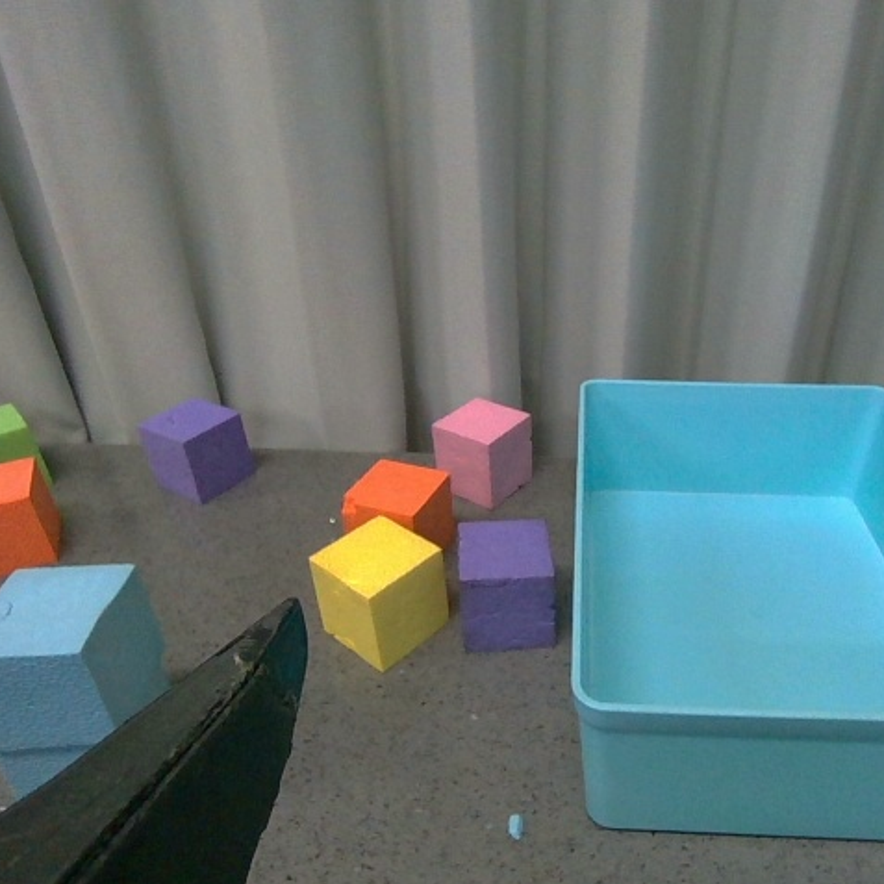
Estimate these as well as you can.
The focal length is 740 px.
What is the two-direction offset between the gripper axis and the blue block at pixel [62, 662]? In inches, please. Answer in a sentence.
Answer:
Move 9 inches to the left and 7 inches down to align with the blue block at pixel [62, 662].
For alignment with the orange cube at pixel [404, 492], what lateral step should the arm take? In inches, please. Tell me briefly.
Answer:
About 4 inches to the left.
How far in front of the tool tip does the orange cube at pixel [404, 492] sit along the tool axis, ignoring sideways offset? In inches, please. Tell me briefly.
Answer:
Looks like 14 inches.
depth from camera for the blue block at pixel [62, 662]
In inches, please. Answer in a sentence.
Answer:
I'd say 13 inches.
